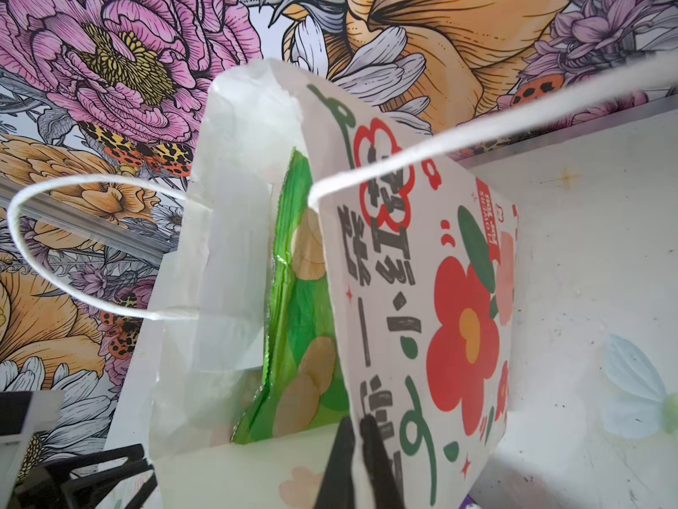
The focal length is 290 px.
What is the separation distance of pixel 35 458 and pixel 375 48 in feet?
3.003

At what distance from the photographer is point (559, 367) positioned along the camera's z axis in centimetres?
26.9

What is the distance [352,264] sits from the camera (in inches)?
4.27

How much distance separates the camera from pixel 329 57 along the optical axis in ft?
1.083

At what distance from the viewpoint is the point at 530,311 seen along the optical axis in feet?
0.984

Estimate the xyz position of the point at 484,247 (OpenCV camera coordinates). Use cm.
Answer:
(10.6, -0.4, 20.0)

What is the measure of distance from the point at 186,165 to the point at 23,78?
7.56 inches

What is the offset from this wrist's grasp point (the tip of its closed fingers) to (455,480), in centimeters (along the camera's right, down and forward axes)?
(5.6, 5.6, 4.9)

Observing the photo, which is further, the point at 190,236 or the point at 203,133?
the point at 190,236

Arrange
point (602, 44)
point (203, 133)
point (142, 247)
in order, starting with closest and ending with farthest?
point (203, 133)
point (602, 44)
point (142, 247)

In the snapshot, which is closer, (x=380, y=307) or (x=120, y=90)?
(x=380, y=307)

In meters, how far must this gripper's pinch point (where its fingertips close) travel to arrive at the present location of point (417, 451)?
0.041

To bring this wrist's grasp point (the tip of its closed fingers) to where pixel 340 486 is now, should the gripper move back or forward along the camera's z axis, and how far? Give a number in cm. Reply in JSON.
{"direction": "back", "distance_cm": 3.1}

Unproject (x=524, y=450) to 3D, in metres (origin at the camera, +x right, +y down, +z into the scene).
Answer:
(0.183, 0.181, 0.259)

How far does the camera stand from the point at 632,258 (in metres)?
0.269

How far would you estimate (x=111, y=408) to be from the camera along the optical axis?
2.301 ft

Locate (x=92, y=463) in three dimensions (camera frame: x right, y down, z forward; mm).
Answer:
(-255, 203, 302)

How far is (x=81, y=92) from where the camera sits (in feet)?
1.352

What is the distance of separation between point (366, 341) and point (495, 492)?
0.935 ft

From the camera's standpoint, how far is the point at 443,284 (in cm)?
15.4

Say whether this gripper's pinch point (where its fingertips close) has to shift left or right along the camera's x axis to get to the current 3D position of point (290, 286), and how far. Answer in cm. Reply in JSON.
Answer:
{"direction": "left", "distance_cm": 3.8}

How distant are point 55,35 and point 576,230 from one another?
0.614 m

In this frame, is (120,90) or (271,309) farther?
(120,90)

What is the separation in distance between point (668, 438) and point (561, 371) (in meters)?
0.082

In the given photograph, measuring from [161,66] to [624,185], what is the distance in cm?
54.5

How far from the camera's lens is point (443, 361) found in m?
0.143

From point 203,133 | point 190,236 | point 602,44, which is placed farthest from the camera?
point 602,44
